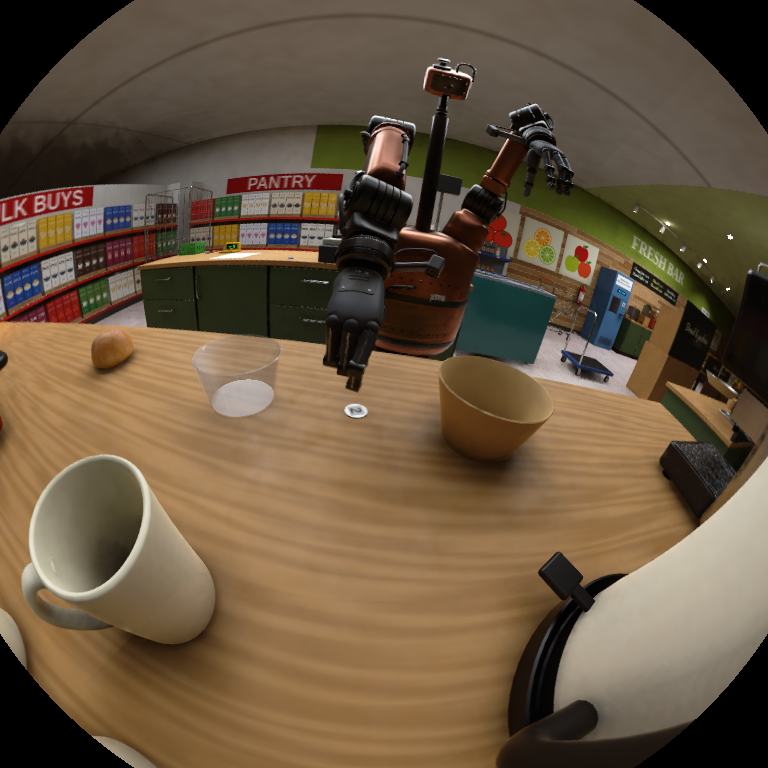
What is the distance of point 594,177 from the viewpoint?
9.426 feet

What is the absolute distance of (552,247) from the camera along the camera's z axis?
4382 mm

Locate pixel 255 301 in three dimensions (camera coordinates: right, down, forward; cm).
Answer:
(-81.0, -52.0, 155.9)

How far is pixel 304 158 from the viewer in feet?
12.32

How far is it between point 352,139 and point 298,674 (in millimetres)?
5773

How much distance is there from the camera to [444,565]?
166mm

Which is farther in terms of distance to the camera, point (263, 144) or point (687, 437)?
point (263, 144)

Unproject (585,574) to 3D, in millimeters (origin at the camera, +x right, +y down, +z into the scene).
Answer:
(171, 162, 150)

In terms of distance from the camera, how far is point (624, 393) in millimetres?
2816

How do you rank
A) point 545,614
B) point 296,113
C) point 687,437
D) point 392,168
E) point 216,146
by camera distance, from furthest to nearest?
1. point 216,146
2. point 296,113
3. point 687,437
4. point 392,168
5. point 545,614

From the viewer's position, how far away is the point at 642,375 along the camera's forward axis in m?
2.73

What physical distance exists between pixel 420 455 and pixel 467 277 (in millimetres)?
661

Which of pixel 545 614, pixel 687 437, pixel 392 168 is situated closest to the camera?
pixel 545 614

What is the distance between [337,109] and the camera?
9.070 ft

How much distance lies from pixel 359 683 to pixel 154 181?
26.377 feet

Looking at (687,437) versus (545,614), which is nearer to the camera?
(545,614)

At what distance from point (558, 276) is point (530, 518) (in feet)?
20.28

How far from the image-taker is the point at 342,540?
0.18 m

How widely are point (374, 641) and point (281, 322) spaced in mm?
1733

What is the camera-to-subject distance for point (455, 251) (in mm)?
690

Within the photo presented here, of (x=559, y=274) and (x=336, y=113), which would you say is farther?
(x=559, y=274)

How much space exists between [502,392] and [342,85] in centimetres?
427.2

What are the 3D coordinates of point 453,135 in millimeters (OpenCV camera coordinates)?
(1214, -4341, 3330)
